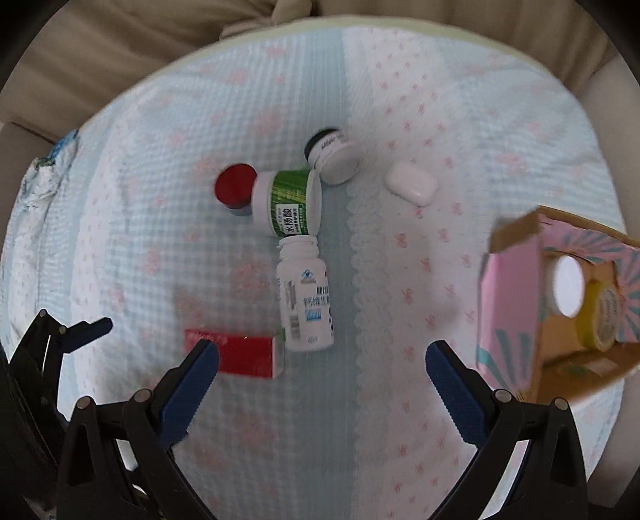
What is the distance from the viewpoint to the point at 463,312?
0.236 meters

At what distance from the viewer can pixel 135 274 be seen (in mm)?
299

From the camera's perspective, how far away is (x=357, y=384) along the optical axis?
0.800 ft

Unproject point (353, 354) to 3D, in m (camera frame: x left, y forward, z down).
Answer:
(-0.034, 0.249, 0.086)

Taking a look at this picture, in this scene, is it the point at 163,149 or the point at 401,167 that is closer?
the point at 401,167

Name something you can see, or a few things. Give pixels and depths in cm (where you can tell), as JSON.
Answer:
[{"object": "cloth", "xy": [400, 100], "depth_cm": 27.2}, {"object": "pink cardboard box", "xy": [511, 315], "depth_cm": 18.0}, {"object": "yellow jar", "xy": [596, 315]}, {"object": "green-labelled jar", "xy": [288, 203], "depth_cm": 21.4}, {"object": "black-lidded white jar", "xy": [331, 154], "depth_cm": 22.8}, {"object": "red-capped jar", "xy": [235, 185], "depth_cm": 25.3}]

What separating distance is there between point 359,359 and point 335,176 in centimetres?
19.7

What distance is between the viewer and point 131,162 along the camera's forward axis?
1.095 feet

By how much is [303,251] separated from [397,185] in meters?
0.133

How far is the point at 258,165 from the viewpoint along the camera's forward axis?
0.950 ft

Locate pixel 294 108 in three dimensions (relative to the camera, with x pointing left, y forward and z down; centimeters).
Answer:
(3.9, 29.4, -23.6)

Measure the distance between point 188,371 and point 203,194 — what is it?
284 millimetres

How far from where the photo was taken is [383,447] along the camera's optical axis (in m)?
0.227

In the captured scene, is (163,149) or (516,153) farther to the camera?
(163,149)

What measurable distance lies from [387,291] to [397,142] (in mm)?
186

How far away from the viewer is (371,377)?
0.243 metres

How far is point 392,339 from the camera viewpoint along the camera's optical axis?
24.5cm
